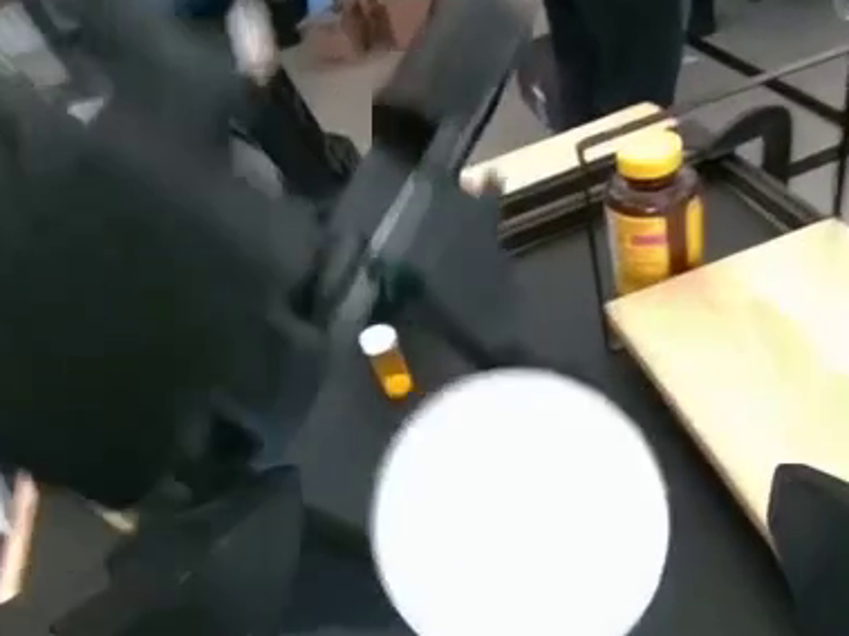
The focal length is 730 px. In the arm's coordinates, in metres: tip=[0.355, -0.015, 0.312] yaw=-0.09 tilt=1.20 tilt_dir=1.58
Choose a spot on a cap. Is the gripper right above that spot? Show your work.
Cap: pixel (520, 520)
Going straight down, the gripper lands at: (544, 520)
Error right in the image ≈ -0.004 m
Error up in the image ≈ 0.002 m
Image right, in the arm's axes = (cos(yaw), sin(yaw)) = (cos(-0.09), sin(-0.09)) = (0.996, -0.090)
Image up, in the arm's axes = (-sin(yaw), cos(yaw)) = (0.090, 0.996)
Move = error right · image right + error up · image up = -0.004 · (0.996, -0.090) + 0.002 · (0.090, 0.996) = (-0.004, 0.002) m
Goal = tip + move = (0.355, -0.015) + (-0.004, 0.002) = (0.351, -0.013) m
Distance to move = √((-0.004)² + 0.002²) = 0.004 m
Lined up (within 0.02 m)? 0.004 < 0.02, so yes
